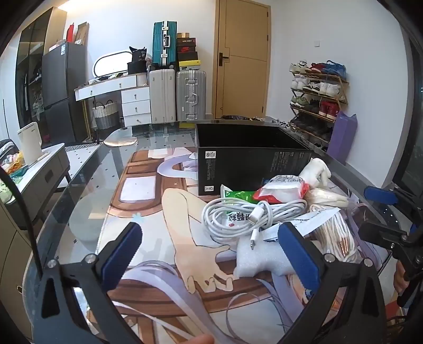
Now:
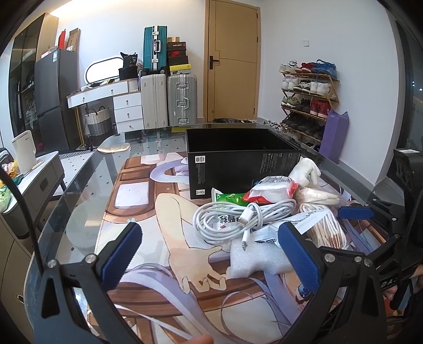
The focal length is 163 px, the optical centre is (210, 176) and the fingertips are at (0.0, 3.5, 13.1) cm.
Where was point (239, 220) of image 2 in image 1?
[249, 218]
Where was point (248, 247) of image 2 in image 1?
[256, 245]
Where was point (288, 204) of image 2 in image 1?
[298, 205]
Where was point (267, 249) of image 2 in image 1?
[275, 249]
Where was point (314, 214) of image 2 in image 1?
[321, 213]
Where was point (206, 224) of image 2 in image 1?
[214, 219]
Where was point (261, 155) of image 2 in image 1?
[273, 153]
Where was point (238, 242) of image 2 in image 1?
[245, 240]
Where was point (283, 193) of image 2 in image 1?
[294, 193]
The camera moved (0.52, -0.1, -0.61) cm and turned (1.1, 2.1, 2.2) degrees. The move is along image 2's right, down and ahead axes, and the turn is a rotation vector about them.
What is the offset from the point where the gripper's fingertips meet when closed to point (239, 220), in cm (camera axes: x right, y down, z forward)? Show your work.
In image 1: (249, 218)
Lens distortion: small
With the camera's turn undone = (249, 218) rotated by (-1.1, -2.1, -2.2) degrees = (245, 220)
Parallax in x = 245 − 239 = 6 px, too small to triangulate
Depth ≈ 14.8 cm
Right of the camera ≈ 2.7 cm
Down from the camera ≈ 4.2 cm
From the fingertips = (right, down, depth) − fingertips = (2.7, 4.2, 14.8) − (0.0, 3.5, 13.1) = (2.7, 0.7, 1.7) cm
Between the fingers? maybe
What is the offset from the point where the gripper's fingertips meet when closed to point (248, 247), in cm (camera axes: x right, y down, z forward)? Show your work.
In image 1: (256, 245)
Lens distortion: small
With the camera's turn undone = (256, 245) rotated by (-1.1, -2.1, -2.2) degrees = (253, 246)
Parallax in x = 253 − 248 = 5 px, too small to triangulate
Depth ≈ 13.9 cm
Right of the camera ≈ 3.5 cm
Down from the camera ≈ 6.6 cm
From the fingertips = (right, down, depth) − fingertips = (3.5, 6.6, 13.9) − (0.0, 3.5, 13.1) = (3.5, 3.1, 0.8) cm
Between the fingers? no
